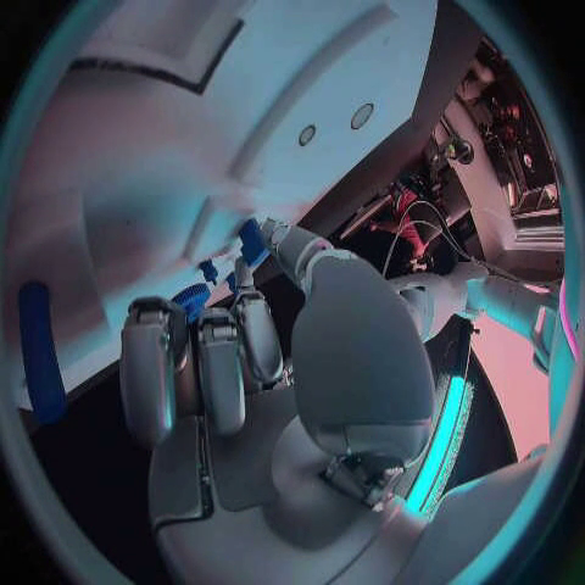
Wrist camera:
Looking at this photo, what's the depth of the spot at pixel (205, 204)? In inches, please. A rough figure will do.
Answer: ~3 inches
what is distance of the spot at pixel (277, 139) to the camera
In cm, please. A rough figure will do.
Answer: ~7 centimeters
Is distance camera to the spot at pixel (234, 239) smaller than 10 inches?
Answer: yes
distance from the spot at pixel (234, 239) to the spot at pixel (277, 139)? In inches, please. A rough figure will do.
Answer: ~3 inches
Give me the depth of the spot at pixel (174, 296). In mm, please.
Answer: ~152 millimeters
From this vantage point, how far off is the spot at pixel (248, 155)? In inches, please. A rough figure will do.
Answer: ~3 inches
